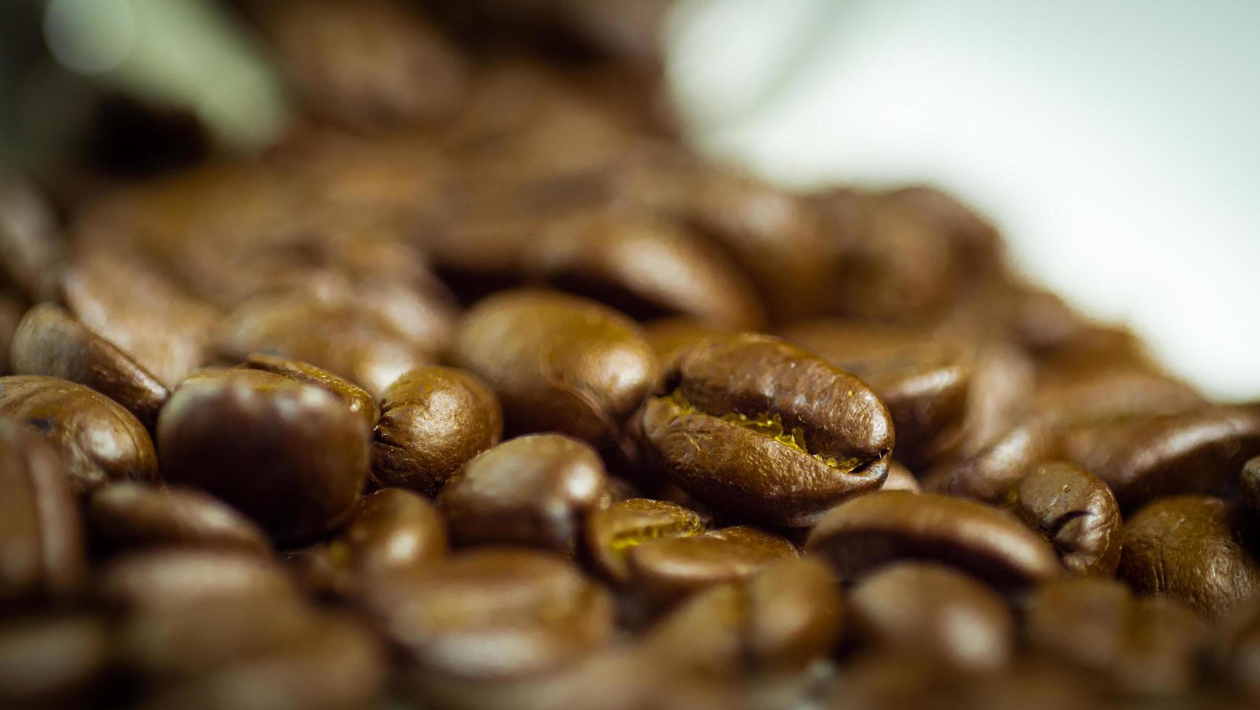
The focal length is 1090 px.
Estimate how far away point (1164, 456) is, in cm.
5.3
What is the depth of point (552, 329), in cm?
5.6
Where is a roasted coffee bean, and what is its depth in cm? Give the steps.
Position in the image: (765, 430)
Opposite edges: (644, 405), (886, 456)
Apparent size = sqrt((886 - 644)**2 + (456 - 405)**2) = 247 px
Physical size ~ 1.1 cm
Depth = focal length * physical size / apparent size = 1090 * 1.1 / 247 = 4.9 cm
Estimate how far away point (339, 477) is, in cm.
4.2
